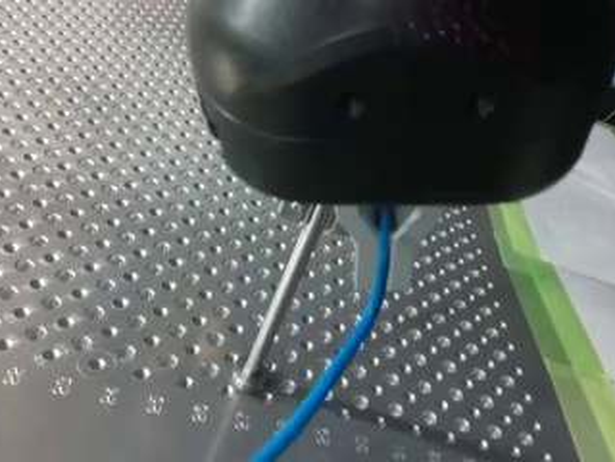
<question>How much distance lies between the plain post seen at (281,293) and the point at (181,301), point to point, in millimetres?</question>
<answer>roughly 89 mm</answer>
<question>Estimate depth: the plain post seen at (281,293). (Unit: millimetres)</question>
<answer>roughly 253 mm</answer>
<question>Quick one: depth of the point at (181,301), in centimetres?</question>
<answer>roughly 32.0 cm</answer>
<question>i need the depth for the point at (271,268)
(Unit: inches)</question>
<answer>roughly 14.2 in</answer>
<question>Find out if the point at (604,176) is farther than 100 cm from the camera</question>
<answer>no</answer>
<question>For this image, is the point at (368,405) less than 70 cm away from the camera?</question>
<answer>yes</answer>
